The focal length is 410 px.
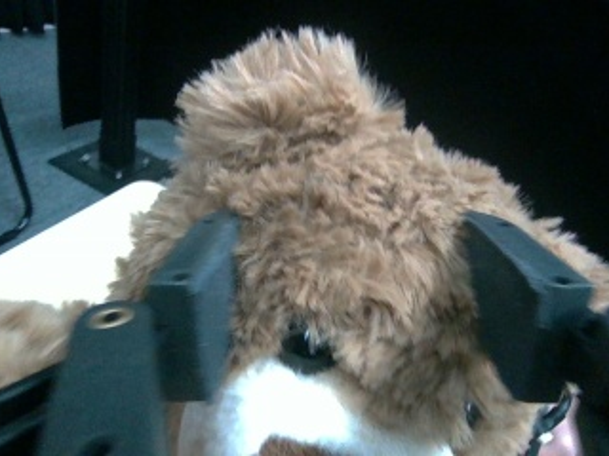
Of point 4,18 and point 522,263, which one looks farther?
point 4,18

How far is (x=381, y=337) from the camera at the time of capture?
99 millimetres

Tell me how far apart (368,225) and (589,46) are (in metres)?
1.015

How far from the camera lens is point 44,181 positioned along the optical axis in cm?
130.8

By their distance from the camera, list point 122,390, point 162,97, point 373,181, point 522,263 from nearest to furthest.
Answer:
1. point 122,390
2. point 522,263
3. point 373,181
4. point 162,97

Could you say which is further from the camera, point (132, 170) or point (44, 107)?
point (44, 107)

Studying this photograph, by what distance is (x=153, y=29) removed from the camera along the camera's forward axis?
53.74 inches

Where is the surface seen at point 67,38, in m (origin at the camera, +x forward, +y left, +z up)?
(1.138, 0.650, 0.520)

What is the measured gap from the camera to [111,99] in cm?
126.7

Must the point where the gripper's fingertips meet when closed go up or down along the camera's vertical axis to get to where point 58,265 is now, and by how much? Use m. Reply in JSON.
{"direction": "down", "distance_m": 0.028}

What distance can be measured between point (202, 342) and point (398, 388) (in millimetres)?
50

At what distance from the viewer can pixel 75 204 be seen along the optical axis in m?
1.273

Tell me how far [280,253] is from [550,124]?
3.452 feet

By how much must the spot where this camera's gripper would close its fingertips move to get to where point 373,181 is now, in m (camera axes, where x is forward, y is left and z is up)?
(0.007, -0.008, 0.021)

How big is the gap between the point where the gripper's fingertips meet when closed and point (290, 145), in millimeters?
43

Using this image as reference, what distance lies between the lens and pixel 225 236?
10.1cm

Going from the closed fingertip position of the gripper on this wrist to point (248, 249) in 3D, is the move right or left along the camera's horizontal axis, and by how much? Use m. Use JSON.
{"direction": "left", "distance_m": 0.027}

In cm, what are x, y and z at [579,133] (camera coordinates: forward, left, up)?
(92.4, -62.7, 21.5)

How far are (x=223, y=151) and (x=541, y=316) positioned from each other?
105mm

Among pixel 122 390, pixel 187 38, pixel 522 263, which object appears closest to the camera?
pixel 122 390

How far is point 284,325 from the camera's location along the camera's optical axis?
100 millimetres

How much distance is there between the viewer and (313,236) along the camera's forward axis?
11.1 centimetres

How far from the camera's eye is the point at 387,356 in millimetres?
99

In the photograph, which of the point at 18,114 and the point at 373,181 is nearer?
the point at 373,181

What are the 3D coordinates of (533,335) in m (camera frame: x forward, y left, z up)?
(0.078, -0.044, -0.021)

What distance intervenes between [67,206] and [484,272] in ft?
4.566

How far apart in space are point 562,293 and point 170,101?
158.7 centimetres
